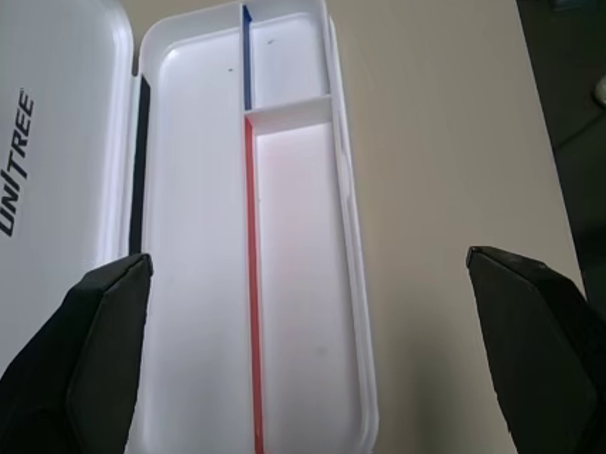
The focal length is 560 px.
estimated depth of point (374, 307) (inches): 7.7
point (524, 301) camera range (inches): 3.8
range to point (408, 402) (inches): 7.1
